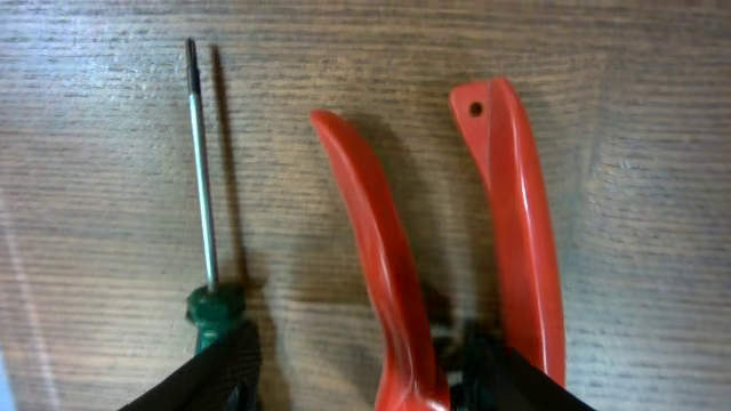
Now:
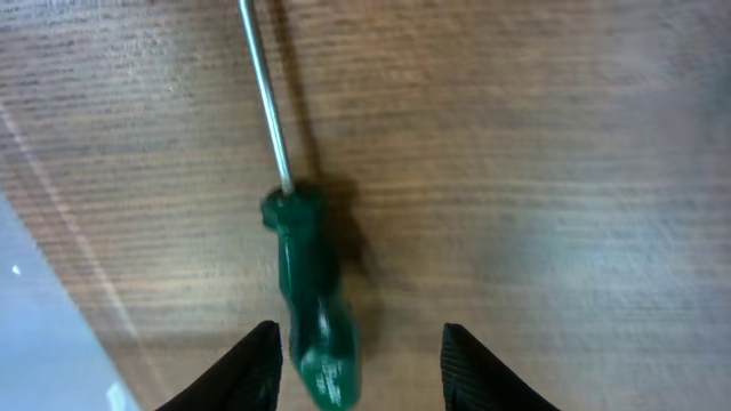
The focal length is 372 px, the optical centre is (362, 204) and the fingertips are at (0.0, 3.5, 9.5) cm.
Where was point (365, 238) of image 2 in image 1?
[279, 337]
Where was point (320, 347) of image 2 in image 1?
out of view
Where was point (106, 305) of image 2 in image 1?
[35, 374]
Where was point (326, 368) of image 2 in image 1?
out of view
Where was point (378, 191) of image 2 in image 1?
[293, 298]
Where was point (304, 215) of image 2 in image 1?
[221, 313]
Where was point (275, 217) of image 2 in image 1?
[195, 311]
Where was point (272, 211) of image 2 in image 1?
[193, 306]
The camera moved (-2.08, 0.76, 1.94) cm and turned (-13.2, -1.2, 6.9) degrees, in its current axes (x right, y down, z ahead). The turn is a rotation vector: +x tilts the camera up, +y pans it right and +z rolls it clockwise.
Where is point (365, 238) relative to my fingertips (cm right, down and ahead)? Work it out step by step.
Same point in image 1: (279, 337)
Lens distortion: small
Corrected for the turn = (279, 337) rotated by (13.2, 1.2, -6.9) degrees = (302, 254)
Parallax in x = 302 - 365 = -63 px
Pixels from centre = 302 - 362 = -60 px
Depth = (focal length · move right - pixels from centre · move ahead) / parallax = (372 · (-2.08) - (-60) · 1.94) / (-63) = (-773.76 - (-116.4)) / (-63) = -657.36 / (-63) = 10.4 cm
Right of the camera = (x - centre x) · depth / focal length = (365 - 362) · 10.4 / 372 = 0.1 cm
Down from the camera = (y - centre y) · depth / focal length = (238 - 204) · 10.4 / 372 = 1.0 cm
Offset = (right, down, depth) - fingertips = (0.1, 1.0, 10.4) - (0.0, 3.5, 9.5) = (0.1, -2.5, 0.9) cm
Between the fingers? no
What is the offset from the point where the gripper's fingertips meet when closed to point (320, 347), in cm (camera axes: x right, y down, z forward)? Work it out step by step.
Same point in image 1: out of view, so can't triangulate
Depth ≈ 9.7 cm
Right of the camera = (x - centre x) · depth / focal length = (320 - 362) · 9.7 / 372 = -1.1 cm
Down from the camera = (y - centre y) · depth / focal length = (347 - 204) · 9.7 / 372 = 3.7 cm
Offset = (right, down, depth) - fingertips = (-1.1, 3.7, 9.7) - (0.0, 3.5, 9.5) = (-1.1, 0.2, 0.2) cm
Between the fingers? yes
